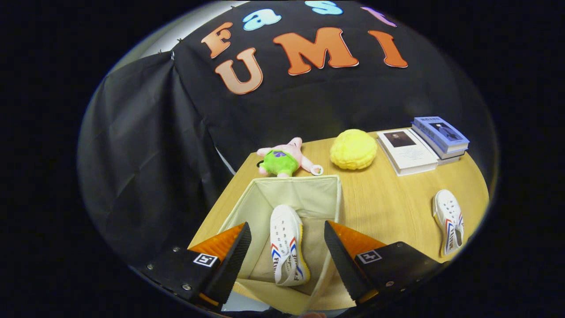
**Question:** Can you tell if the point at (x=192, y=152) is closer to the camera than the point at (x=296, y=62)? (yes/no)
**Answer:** no

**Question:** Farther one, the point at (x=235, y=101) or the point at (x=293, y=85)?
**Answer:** point at (x=235, y=101)

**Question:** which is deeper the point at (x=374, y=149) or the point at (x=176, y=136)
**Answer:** point at (x=176, y=136)

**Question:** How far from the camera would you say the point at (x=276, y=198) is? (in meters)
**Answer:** 0.318

